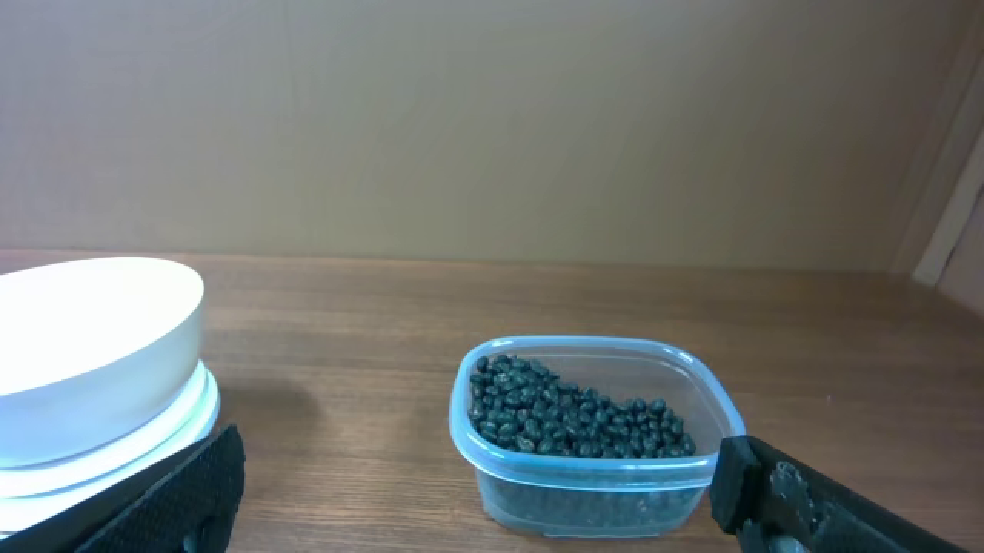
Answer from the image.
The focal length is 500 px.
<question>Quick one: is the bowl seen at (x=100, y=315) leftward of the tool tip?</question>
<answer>Yes</answer>
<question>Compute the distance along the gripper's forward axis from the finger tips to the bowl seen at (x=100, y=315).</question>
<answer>245 mm in the pointing direction.</answer>
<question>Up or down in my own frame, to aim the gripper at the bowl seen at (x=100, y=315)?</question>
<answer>The gripper should go down.</answer>
